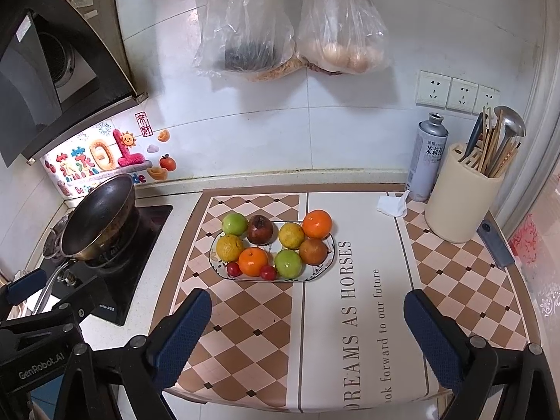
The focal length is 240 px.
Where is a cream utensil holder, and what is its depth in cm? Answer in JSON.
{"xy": [463, 195], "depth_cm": 42.4}
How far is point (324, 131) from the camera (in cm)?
57.4
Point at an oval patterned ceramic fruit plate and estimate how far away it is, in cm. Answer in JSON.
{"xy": [309, 273], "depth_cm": 47.8}
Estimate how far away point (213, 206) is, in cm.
65.5
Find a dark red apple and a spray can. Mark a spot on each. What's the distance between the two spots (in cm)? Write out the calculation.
Dark red apple: at (260, 231), depth ≈ 49.8 cm
Spray can: at (431, 139), depth ≈ 48.1 cm
Offset across the image ≈ 44.7 cm
Depth offset = 49.8 − 48.1 = 1.7 cm
Total distance = √(offset across the image² + depth offset²) = √(44.7² + 1.7²) = 44.7 cm
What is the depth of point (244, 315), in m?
0.434
